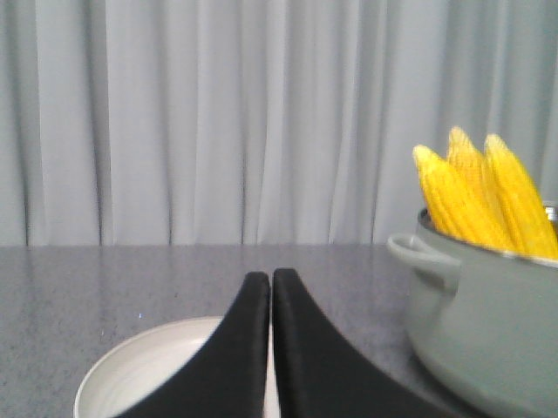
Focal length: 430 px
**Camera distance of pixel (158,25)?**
714 millimetres

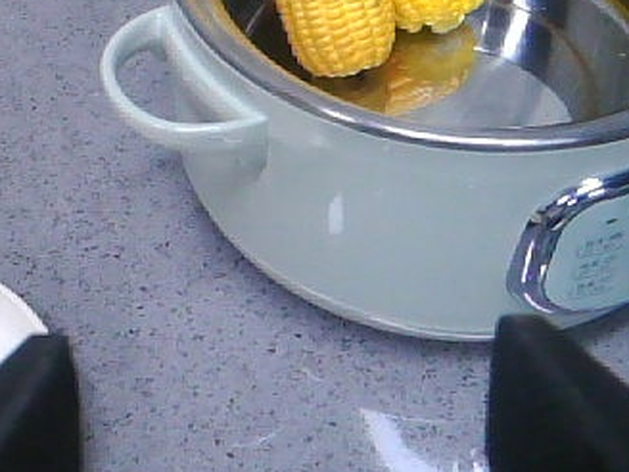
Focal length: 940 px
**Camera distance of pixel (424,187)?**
302 millimetres

